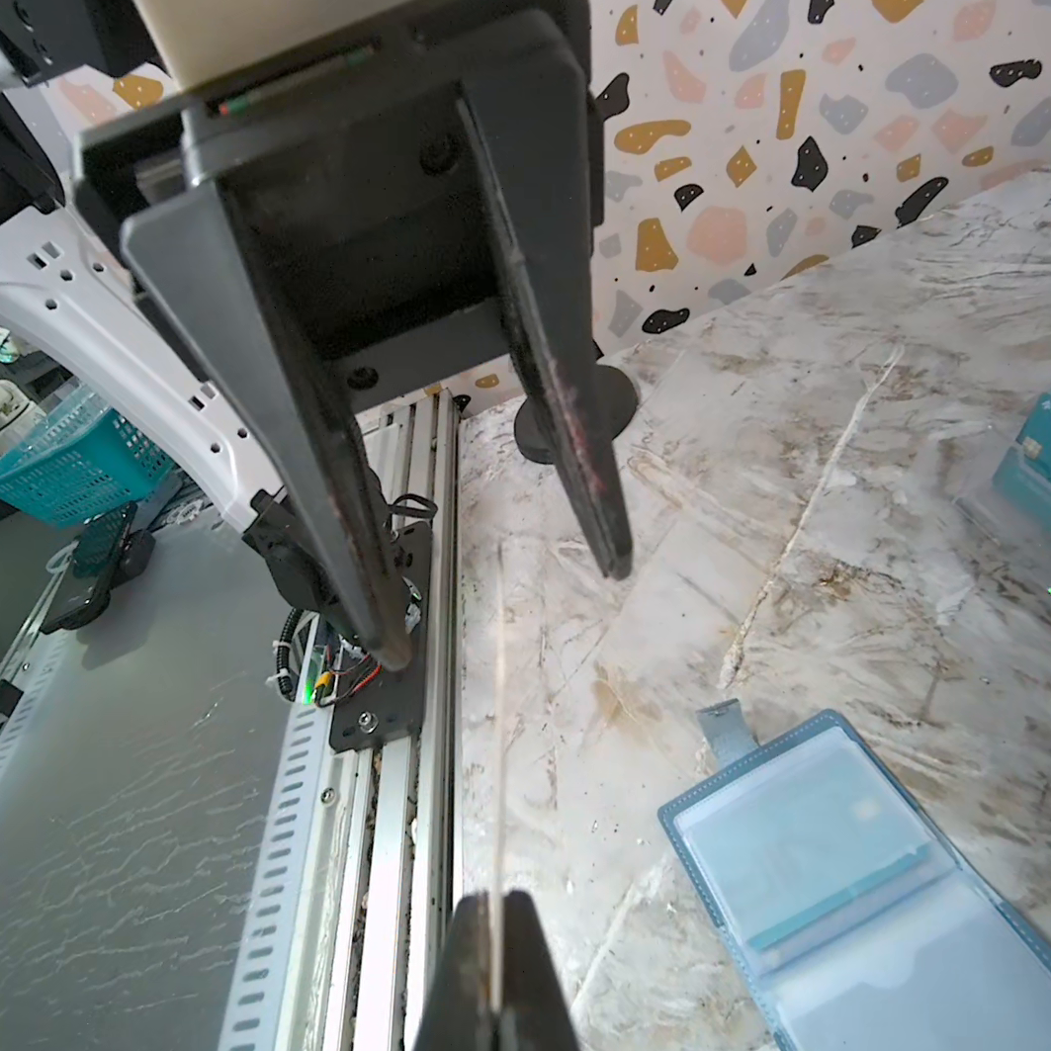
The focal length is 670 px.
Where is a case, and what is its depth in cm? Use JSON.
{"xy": [946, 1038], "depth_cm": 24.2}
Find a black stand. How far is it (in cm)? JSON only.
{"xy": [623, 392], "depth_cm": 58.6}
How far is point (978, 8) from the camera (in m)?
0.54
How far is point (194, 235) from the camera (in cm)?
10.7
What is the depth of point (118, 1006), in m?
0.41
